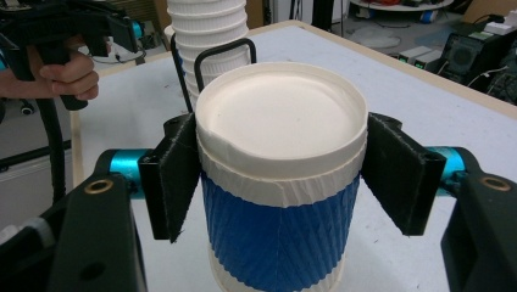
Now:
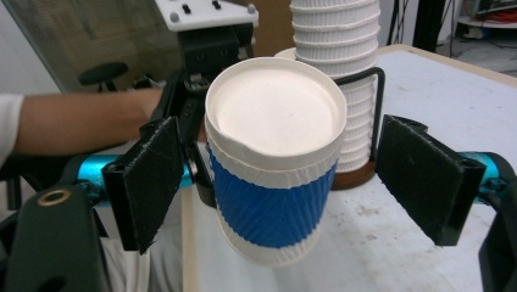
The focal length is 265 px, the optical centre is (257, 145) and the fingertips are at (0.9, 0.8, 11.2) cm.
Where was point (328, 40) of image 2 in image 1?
[196, 12]
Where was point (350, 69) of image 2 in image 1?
[221, 40]
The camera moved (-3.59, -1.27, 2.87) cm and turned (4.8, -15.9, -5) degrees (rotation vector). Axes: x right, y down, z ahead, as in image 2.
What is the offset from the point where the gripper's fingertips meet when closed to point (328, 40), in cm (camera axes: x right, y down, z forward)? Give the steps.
Match in image 1: (196, 12)
Lens distortion: small
With the camera's turn undone = (196, 12) rotated by (-4.8, 15.9, 5) degrees = (282, 40)
Parallax in x = 282 - 328 = -46 px
Pixels from centre = 282 - 257 = 25 px
Depth = (focal length * move right - pixels from centre * move ahead) / parallax = (265 * (-3.59) - 25 * 2.87) / (-46) = (-951.35 - 71.75) / (-46) = -1023.1 / (-46) = 22.2 cm
Right of the camera = (x - centre x) * depth / focal length = (328 - 257) * 22.2 / 265 = 5.9 cm
Down from the camera = (y - centre y) * depth / focal length = (40 - 145) * 22.2 / 265 = -8.8 cm
Offset = (right, down, depth) - fingertips = (5.9, -8.8, 22.2) - (0.9, 0.8, 11.2) = (5.0, -9.6, 11.0) cm
Between the fingers? no
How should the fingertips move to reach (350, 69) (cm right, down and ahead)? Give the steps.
Match in image 1: (221, 40)
Lens distortion: small
With the camera's turn undone = (221, 40) rotated by (-4.8, 15.9, 5) degrees = (303, 65)
Parallax in x = 303 - 350 = -47 px
Pixels from centre = 303 - 257 = 46 px
Depth = (focal length * move right - pixels from centre * move ahead) / parallax = (265 * (-3.59) - 46 * 2.87) / (-47) = (-951.35 - 132.02) / (-47) = -1083.37 / (-47) = 23.1 cm
Right of the camera = (x - centre x) * depth / focal length = (350 - 257) * 23.1 / 265 = 8.1 cm
Down from the camera = (y - centre y) * depth / focal length = (69 - 145) * 23.1 / 265 = -6.6 cm
Offset = (right, down, depth) - fingertips = (8.1, -6.6, 23.1) - (0.9, 0.8, 11.2) = (7.2, -7.4, 11.9) cm
Between the fingers? no
